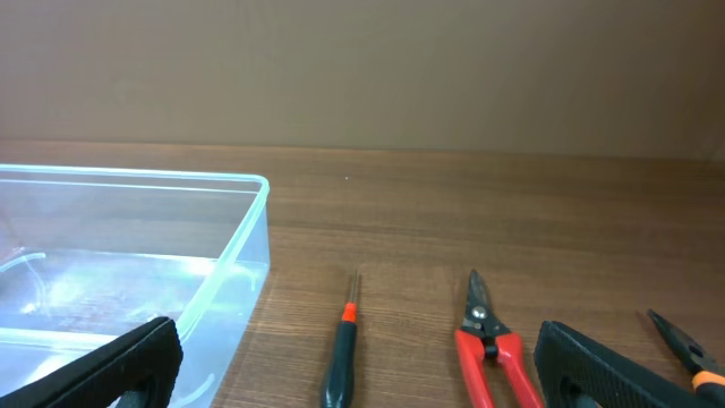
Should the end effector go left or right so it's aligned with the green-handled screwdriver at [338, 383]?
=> left
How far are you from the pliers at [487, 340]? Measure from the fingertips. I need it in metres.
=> 0.23 metres
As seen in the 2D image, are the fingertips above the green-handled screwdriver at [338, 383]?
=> yes
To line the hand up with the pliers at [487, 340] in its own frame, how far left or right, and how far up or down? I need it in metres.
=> right: 0.10 metres / down: 0.15 metres
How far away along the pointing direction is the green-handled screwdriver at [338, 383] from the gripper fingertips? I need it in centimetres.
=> 10 centimetres
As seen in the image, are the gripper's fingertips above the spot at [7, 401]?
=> yes
